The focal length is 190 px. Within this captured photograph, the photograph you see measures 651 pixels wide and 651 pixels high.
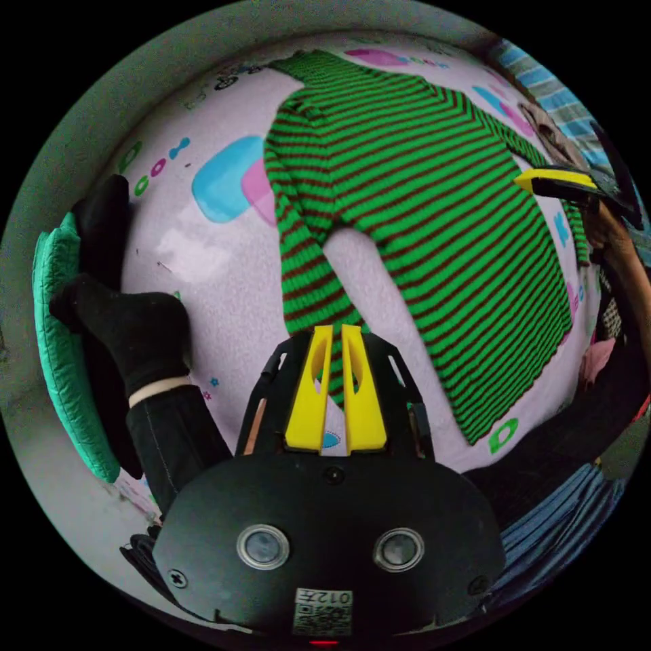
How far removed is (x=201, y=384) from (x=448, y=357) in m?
0.343

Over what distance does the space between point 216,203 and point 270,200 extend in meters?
0.077

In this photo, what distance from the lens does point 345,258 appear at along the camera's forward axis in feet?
0.672

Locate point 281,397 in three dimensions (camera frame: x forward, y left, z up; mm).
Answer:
(77, 20, -28)

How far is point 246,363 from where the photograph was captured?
9.00 inches

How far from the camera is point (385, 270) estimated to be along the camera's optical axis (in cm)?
20.6

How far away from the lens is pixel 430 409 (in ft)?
0.771

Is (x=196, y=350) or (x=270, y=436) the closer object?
(x=270, y=436)

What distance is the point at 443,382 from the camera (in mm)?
221

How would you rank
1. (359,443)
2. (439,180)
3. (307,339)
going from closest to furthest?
(359,443)
(307,339)
(439,180)

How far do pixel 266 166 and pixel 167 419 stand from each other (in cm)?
29.3

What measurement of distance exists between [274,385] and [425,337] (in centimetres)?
19.1

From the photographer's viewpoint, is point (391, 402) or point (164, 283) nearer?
point (391, 402)

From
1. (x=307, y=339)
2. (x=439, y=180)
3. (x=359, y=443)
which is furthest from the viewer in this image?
(x=439, y=180)

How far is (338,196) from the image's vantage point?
7.20 inches

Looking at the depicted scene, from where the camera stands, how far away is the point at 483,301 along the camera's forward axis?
0.199m

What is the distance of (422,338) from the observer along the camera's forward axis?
0.214 metres

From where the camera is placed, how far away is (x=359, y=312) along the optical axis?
215mm

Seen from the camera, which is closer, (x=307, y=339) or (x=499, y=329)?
(x=307, y=339)

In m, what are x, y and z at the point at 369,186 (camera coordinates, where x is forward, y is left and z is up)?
(0.179, -0.047, 0.166)

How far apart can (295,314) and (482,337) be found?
246 mm

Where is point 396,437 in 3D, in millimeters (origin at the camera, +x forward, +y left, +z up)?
(62, -25, -39)

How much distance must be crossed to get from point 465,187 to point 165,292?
444 millimetres
